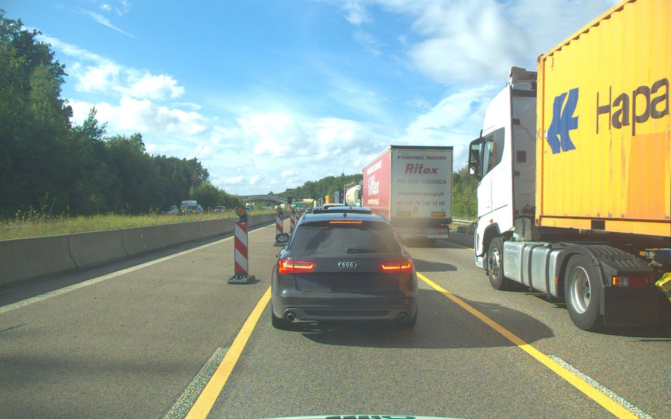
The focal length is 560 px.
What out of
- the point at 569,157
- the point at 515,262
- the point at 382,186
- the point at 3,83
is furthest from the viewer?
the point at 3,83

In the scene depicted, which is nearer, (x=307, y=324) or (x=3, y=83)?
(x=307, y=324)

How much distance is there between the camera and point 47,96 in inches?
2175

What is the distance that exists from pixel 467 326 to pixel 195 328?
3514 millimetres

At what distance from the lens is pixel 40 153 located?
52.5 meters

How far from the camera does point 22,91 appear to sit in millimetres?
48572

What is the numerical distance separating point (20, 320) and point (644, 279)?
795cm

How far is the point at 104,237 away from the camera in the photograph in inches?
610

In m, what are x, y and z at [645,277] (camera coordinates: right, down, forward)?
(3.57, 0.80, 6.61)

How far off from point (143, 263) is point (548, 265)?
418 inches

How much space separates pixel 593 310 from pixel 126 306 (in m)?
6.72

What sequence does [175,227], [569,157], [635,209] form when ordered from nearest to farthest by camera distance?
[635,209]
[569,157]
[175,227]

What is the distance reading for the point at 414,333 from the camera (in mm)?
6802

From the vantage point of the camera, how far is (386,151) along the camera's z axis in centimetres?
2437

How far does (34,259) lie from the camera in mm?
11686

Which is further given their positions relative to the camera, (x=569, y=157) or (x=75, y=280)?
(x=75, y=280)

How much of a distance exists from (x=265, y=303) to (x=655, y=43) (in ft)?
20.6

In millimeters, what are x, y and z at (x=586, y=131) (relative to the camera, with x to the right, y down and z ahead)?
(3249, -937, 7467)

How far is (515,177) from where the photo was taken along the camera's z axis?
32.5 ft

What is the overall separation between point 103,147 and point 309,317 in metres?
77.3

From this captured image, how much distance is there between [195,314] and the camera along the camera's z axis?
8.14 meters

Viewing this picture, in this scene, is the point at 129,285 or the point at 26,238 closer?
the point at 129,285

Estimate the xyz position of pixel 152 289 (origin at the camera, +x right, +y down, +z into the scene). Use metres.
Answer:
(-3.47, 1.47, 10.41)
